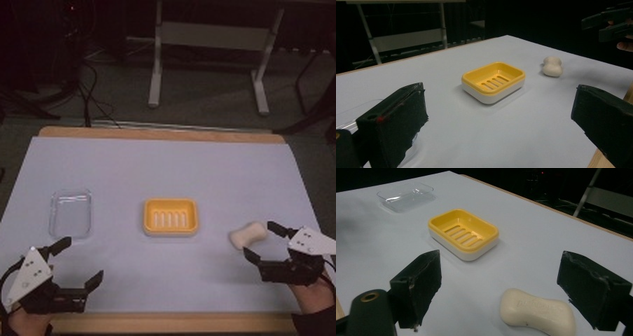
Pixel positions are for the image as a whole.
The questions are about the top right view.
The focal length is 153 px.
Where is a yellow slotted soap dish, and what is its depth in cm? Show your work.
Location: (494, 82)
Edges: (467, 92), (523, 71)
Span in pixels = sqrt((523 - 467)^2 + (92 - 71)^2) = 60 px
Actual span: about 13.7 cm
Distance from the camera = focal length * actual span / span in pixels = 153 * 13.7 / 60 = 34.9 cm
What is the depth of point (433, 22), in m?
2.001
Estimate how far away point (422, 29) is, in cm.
194.4
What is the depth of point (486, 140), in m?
0.232
